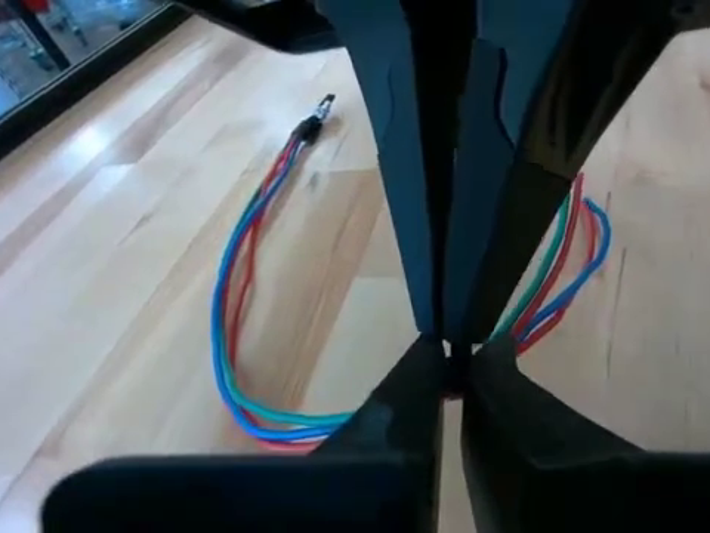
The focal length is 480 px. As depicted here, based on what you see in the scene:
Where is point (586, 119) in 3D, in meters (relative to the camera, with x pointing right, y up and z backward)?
(0.035, 0.022, -0.070)

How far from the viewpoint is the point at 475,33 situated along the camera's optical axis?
6.6 cm

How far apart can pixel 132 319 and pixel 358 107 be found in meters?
0.17

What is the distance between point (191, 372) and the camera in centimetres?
18.0

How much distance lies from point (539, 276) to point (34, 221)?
0.29 meters

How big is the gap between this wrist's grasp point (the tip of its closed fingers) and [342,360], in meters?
0.06

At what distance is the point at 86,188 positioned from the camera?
0.32 m

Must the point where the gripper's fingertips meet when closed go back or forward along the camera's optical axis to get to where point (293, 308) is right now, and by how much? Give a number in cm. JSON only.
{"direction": "forward", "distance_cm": 7.9}

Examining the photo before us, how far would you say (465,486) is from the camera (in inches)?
4.79

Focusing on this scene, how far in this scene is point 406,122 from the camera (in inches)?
2.63

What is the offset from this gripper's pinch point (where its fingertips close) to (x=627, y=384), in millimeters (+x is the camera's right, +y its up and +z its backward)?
(55, -13, -18)

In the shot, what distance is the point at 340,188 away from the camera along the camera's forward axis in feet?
0.77

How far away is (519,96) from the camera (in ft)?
0.21

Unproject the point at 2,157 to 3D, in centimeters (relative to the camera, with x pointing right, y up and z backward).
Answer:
(-27.1, 8.4, -39.8)

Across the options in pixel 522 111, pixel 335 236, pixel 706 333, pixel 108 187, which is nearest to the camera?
pixel 522 111

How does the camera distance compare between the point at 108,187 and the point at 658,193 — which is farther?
the point at 108,187

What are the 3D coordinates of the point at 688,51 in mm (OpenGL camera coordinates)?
(172, 111, -230)

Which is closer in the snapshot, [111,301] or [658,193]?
[658,193]

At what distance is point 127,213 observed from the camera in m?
0.28

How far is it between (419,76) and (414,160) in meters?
0.01

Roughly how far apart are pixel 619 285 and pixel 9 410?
0.746 feet

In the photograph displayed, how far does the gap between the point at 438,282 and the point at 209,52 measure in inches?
17.15

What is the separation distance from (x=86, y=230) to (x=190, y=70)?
0.21 meters

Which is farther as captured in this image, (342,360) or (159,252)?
(159,252)

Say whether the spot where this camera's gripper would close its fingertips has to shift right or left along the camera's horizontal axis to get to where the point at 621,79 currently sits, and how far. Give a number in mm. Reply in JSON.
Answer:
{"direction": "right", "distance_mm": 21}

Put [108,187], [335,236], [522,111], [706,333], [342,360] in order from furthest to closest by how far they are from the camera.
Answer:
[108,187] → [335,236] → [342,360] → [706,333] → [522,111]

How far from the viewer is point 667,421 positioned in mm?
116
